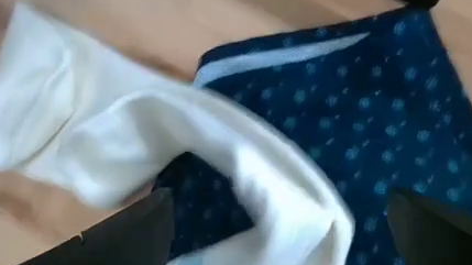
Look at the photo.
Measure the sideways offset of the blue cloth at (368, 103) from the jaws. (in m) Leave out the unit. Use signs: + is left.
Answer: -0.041
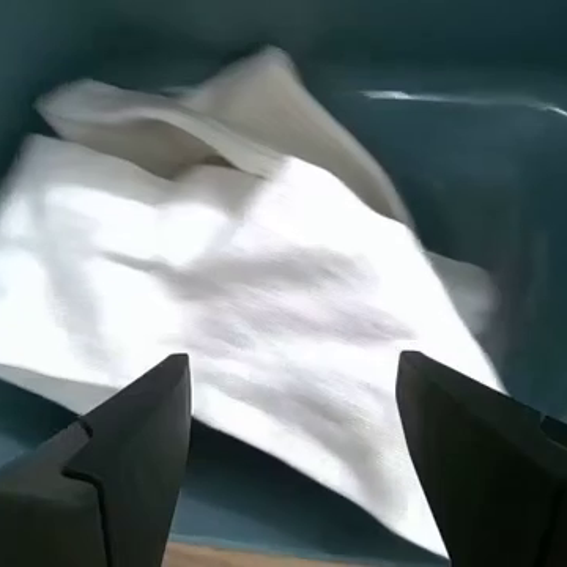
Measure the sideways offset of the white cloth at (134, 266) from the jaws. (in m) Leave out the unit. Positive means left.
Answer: 0.049
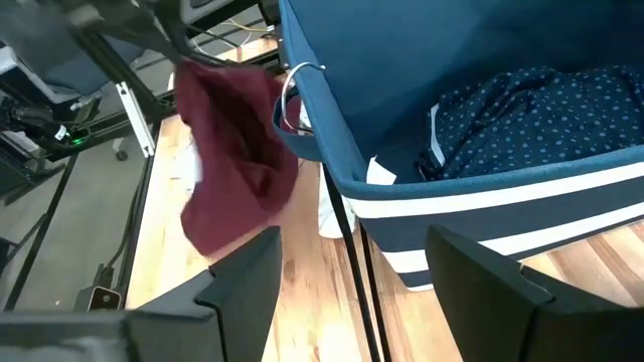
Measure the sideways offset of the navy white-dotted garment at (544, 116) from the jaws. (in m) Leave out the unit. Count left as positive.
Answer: -0.220
